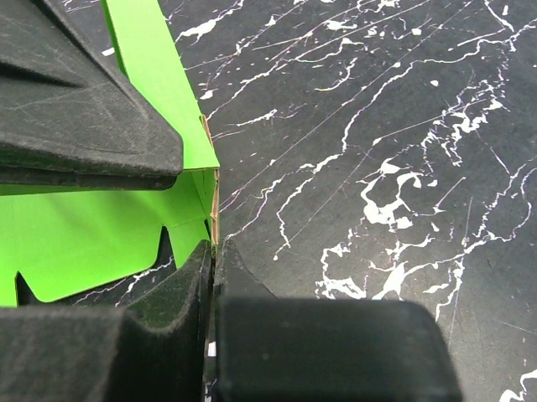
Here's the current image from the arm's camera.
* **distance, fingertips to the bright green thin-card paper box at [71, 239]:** 9.7 cm.
